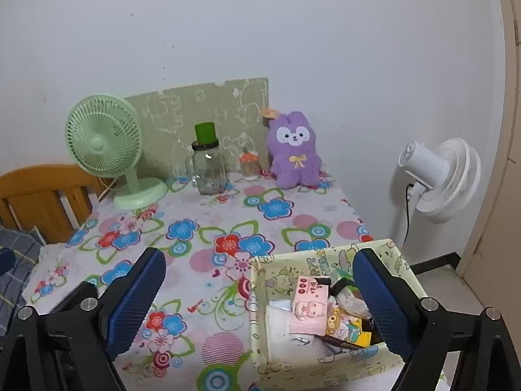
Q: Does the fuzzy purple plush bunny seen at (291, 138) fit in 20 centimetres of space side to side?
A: Yes.
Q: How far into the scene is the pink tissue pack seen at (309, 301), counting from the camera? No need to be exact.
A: Approx. 27 centimetres.
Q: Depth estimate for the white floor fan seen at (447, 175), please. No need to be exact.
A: Approx. 62 centimetres.
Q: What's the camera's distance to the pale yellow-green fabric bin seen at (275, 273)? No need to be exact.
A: Approx. 32 centimetres.
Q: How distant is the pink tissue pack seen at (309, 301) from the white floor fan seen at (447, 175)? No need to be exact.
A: Approx. 64 centimetres.
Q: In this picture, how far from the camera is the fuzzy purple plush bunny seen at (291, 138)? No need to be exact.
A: Approx. 67 centimetres.
